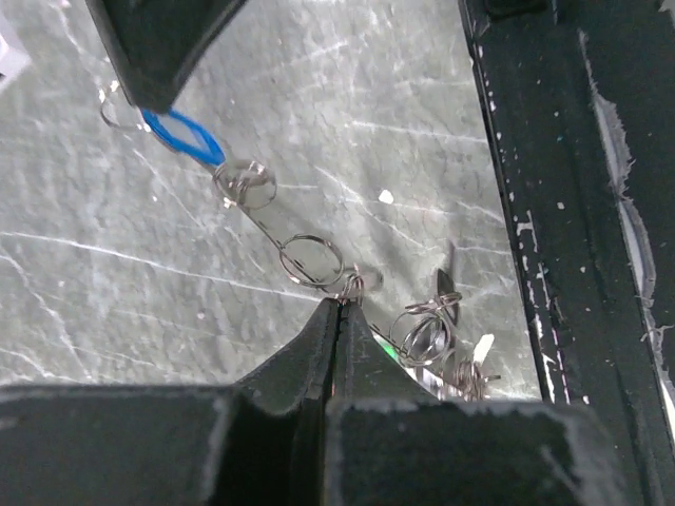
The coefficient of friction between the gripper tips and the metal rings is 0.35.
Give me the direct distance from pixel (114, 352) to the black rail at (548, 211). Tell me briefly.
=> Looks like 33.1 centimetres.
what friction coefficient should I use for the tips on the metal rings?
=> Use a friction coefficient of 0.35.
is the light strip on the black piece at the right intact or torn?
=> It's torn, with a ragged edge.
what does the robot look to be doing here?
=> It seems to be gripping or picking up a string of linked metal rings from a grey marbled surface.
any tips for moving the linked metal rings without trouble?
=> Lift them slowly and keep a firm pinch, since the loose links can swing, tangle or snag.
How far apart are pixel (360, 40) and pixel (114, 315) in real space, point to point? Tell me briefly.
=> Around 27.7 centimetres, point to point.
